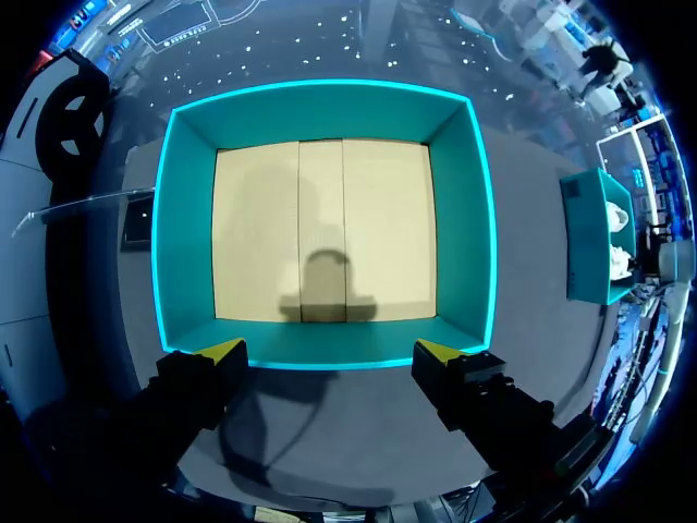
Which lies at the greater depth: point (159, 296) or point (414, 216)? Answer in a sentence.

It's point (414, 216).

Which lies at the greater depth: point (445, 114) or point (382, 457)? Answer in a sentence.

It's point (382, 457).

Guess how far point (310, 219) is from the lens. (in m) Answer in a sentence.

It's about 0.330 m away.

Report the depth value at point (425, 72). (in m) Tell me briefly.

Around 0.331 m.

Find the depth of point (270, 432). (in m) Answer in a sentence.

Point (270, 432) sits about 0.339 m away.

What's the spatial distance between point (159, 296) and point (414, 216) (m)? Tell me briefly.

Just about 0.359 m.

